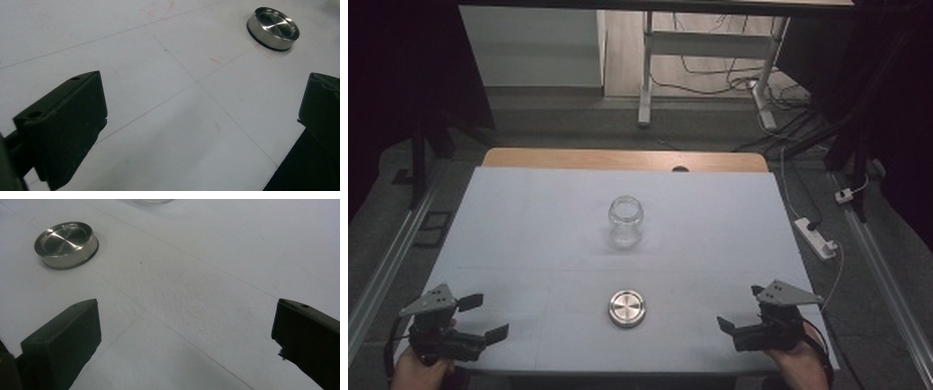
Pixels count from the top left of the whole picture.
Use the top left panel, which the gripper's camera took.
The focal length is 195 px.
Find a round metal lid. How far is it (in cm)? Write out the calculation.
Pixel: (273, 28)
Opposite edges: (252, 15), (293, 43)
Size in the image = sqrt((293 - 252)^2 + (43 - 15)^2) = 50 px
Actual size ≈ 6.6 cm
Distance = focal length * actual size / size in the image = 195 * 6.6 / 50 = 25.7 cm
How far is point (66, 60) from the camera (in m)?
0.167
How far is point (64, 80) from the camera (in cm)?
15.6
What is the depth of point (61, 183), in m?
0.061
